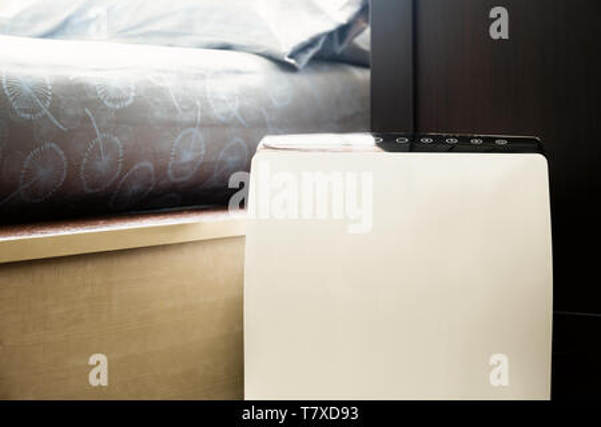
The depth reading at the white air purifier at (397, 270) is 98.1 centimetres.
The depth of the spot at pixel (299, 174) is 99.2 centimetres.
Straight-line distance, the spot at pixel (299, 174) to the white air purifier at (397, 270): 16.4 centimetres.
